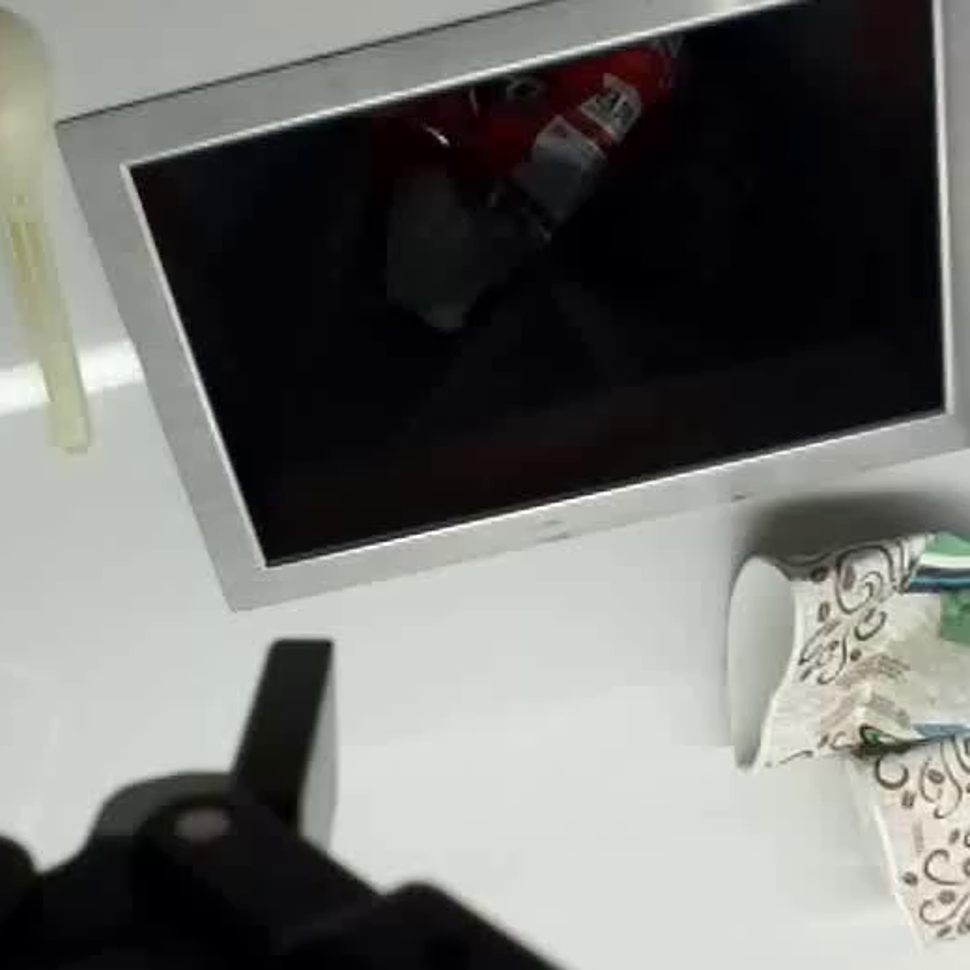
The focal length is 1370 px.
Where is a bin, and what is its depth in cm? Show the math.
Pixel: (965, 178)
Opposite edges: (519, 5), (648, 516)
Size in pixels = √((648 - 519)² + (516 - 5)²) = 527 px
Physical size ≈ 18.6 cm
Depth = focal length · physical size / size in pixels = 1370 · 18.6 / 527 = 48.4 cm
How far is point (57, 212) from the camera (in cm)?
43.8
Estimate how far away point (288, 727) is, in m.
0.135
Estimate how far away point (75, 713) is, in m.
0.543
